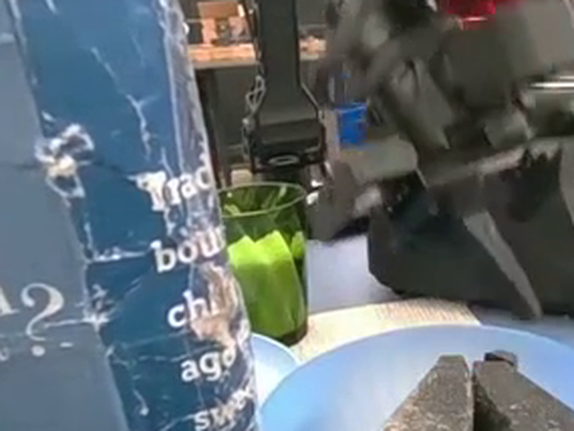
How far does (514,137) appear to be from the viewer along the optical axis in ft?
1.07

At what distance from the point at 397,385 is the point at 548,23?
0.21 meters

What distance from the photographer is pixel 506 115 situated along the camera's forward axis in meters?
0.33

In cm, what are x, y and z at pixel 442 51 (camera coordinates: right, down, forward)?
(7.9, -8.3, 32.6)

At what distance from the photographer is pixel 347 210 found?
29.7 cm

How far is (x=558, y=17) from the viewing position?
29.5 cm

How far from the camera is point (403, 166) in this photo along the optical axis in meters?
0.28

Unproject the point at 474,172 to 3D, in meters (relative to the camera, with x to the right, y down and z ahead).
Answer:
(0.092, -0.021, 0.309)

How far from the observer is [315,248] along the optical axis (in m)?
0.69

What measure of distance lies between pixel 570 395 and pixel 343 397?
4.77 inches

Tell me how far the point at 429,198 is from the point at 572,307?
221 millimetres

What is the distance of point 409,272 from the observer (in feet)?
1.74

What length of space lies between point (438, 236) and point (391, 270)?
21.2 centimetres

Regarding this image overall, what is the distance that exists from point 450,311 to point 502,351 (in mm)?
173

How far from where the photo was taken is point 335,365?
0.35 meters

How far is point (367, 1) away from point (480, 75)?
0.07 metres

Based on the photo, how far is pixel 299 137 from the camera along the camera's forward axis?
2.311 feet

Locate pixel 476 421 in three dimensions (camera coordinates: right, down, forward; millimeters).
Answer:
(26, 28, 83)
